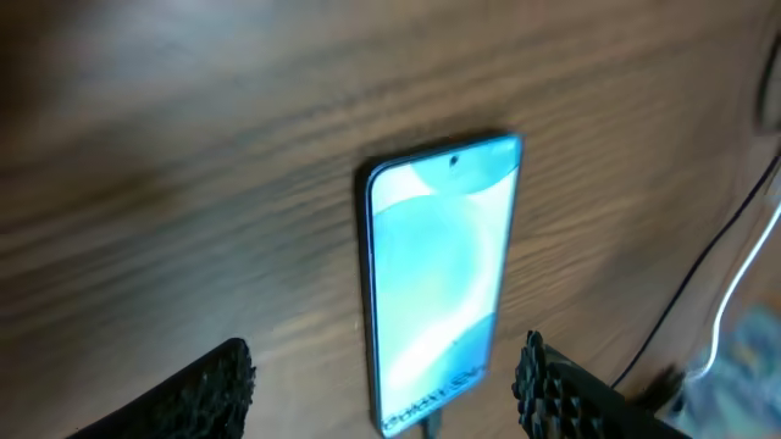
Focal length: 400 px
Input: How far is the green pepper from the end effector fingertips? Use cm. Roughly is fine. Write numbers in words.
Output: Not in view
